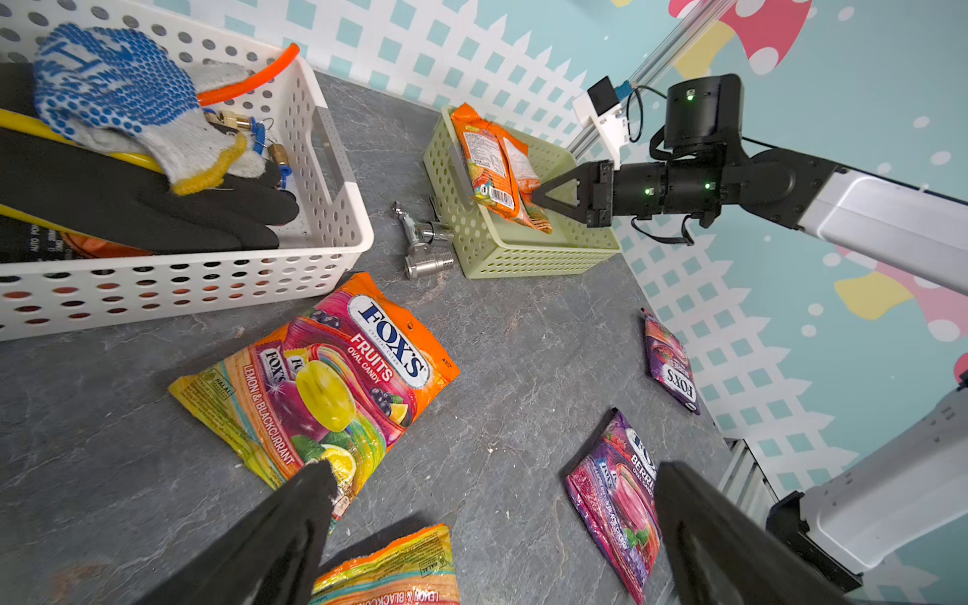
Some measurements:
The lateral offset of the basket at (x=92, y=291) from the gripper fingertips is 21.6 centimetres left.
Looking down the gripper's axis, the fingertips are behind the basket at (x=92, y=291) by 10.2 centimetres.
